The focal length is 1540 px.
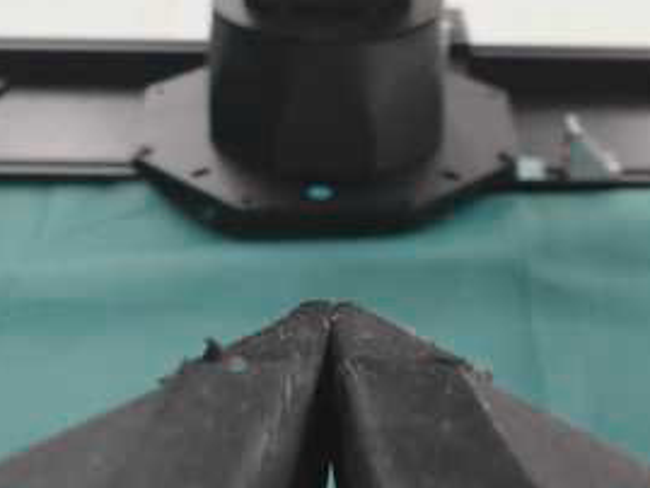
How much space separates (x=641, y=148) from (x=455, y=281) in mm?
168

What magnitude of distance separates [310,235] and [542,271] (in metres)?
0.099

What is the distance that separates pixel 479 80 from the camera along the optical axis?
0.792 metres

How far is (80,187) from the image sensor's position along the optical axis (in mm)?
693

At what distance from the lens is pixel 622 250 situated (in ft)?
2.161

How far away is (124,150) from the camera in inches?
28.47

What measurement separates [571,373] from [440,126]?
162 millimetres

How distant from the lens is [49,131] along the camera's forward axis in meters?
0.743

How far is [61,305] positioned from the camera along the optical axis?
612 mm

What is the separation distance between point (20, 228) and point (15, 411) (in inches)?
5.10

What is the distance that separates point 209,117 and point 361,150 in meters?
0.080

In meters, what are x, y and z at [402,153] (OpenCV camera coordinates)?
(0.034, -0.040, 0.676)

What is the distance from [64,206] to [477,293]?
0.618ft

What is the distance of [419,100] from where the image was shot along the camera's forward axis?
2.201 feet

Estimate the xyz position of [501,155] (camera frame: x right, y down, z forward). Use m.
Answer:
(0.080, -0.040, 0.702)

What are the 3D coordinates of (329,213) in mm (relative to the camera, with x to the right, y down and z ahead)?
(2, -13, 654)

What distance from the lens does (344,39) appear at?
2.090ft

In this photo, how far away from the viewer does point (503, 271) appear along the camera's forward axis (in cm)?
64.2
